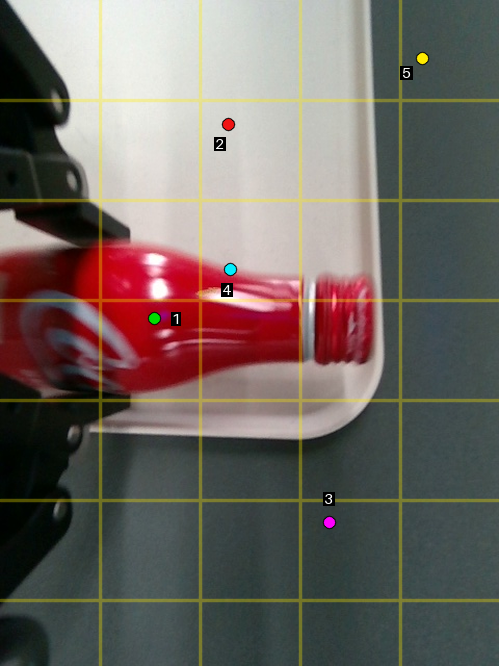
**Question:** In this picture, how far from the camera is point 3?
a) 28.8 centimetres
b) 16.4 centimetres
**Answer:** b

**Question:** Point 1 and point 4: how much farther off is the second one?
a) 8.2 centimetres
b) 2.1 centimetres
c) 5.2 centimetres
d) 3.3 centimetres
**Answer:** a

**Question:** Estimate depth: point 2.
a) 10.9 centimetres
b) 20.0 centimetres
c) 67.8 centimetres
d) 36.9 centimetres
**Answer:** b

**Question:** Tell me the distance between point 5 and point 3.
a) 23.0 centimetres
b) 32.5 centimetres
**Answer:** a

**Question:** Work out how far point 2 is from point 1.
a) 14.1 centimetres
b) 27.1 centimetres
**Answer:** a

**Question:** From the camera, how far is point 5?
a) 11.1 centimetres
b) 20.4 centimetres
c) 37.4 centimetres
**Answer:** b

